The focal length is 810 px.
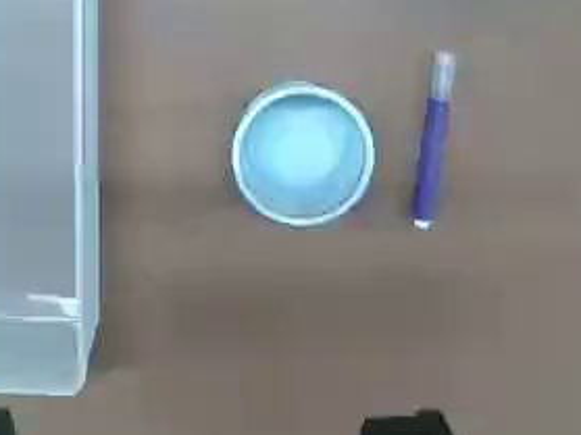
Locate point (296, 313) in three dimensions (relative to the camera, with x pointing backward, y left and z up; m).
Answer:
(-0.640, -0.004, -0.074)

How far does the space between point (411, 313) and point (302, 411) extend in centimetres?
11.8

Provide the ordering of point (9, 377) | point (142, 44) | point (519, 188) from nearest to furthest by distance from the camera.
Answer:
1. point (9, 377)
2. point (142, 44)
3. point (519, 188)

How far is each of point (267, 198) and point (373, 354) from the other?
16.7 cm

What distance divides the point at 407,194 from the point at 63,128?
265mm

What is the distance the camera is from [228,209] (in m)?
0.618

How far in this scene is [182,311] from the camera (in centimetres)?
63.5

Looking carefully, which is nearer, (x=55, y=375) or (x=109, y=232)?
(x=55, y=375)

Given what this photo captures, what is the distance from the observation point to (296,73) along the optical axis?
59.8 cm

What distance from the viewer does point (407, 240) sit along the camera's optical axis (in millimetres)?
631

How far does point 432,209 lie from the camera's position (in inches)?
24.28

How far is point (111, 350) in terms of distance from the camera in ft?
2.096

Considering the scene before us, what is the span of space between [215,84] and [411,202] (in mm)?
175

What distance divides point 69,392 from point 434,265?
0.289 meters

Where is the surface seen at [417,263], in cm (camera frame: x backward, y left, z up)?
(-63.6, -9.8, -3.5)

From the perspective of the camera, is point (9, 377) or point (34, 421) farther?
point (34, 421)

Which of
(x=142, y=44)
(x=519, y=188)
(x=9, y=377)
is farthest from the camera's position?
(x=519, y=188)

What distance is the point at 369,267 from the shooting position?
0.634 metres

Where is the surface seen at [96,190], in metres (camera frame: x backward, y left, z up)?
(-0.596, 0.145, 0.021)

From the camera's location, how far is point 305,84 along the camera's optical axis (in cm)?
58.2

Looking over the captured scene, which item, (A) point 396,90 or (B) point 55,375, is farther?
(A) point 396,90

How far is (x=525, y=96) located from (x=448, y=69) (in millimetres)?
64

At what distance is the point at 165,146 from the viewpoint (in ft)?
1.984
